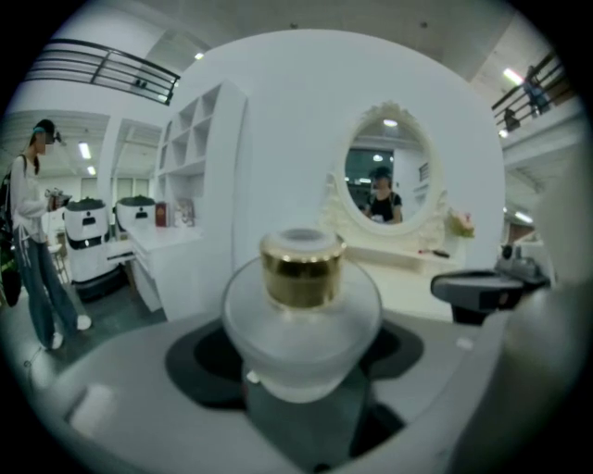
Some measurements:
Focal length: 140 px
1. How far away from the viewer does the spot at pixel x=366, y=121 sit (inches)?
22.0 in
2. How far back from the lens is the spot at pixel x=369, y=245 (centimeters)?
58.9 cm
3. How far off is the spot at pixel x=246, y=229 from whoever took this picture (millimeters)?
969 mm
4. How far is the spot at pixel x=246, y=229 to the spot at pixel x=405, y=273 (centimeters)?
98.1 cm
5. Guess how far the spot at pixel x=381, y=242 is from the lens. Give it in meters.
0.625 m
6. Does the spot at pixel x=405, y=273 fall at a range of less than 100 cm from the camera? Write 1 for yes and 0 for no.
1
